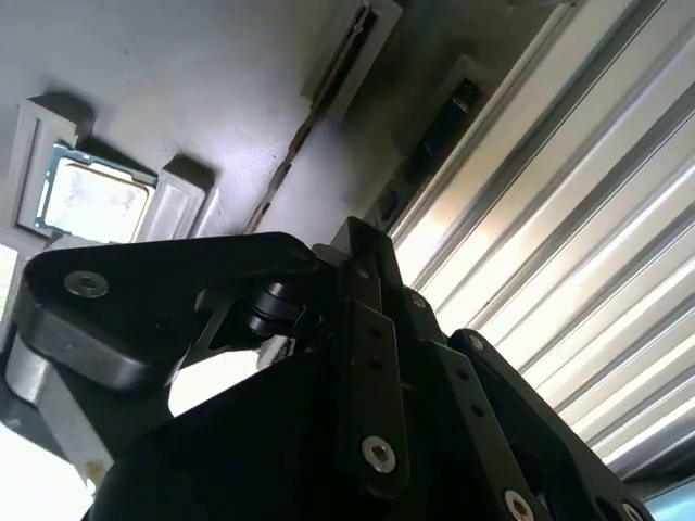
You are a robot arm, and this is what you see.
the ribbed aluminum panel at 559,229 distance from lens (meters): 0.185
